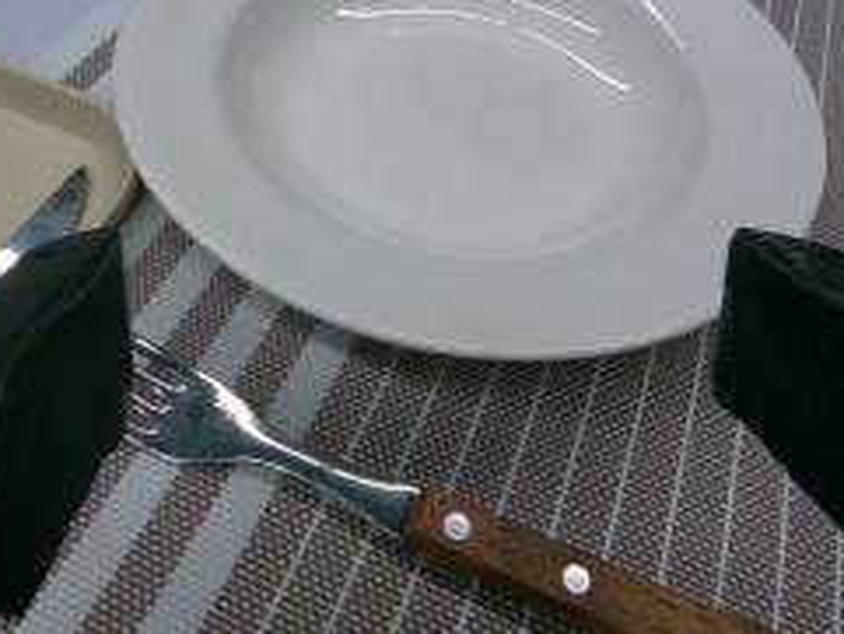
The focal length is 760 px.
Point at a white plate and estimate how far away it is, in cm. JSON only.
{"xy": [467, 106], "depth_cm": 25.8}
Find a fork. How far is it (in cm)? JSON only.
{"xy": [194, 425], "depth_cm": 18.5}
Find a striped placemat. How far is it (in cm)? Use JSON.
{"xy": [597, 446], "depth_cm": 19.1}
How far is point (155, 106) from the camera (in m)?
0.211
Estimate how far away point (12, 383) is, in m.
0.066
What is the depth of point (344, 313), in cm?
17.0
